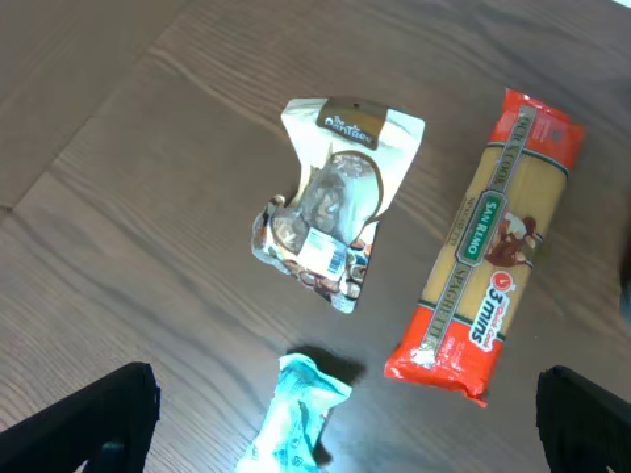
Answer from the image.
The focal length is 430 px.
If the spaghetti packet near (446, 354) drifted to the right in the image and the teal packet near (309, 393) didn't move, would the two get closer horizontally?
no
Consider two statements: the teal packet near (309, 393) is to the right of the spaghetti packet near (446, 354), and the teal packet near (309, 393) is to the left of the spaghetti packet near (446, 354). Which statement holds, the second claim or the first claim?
the second claim
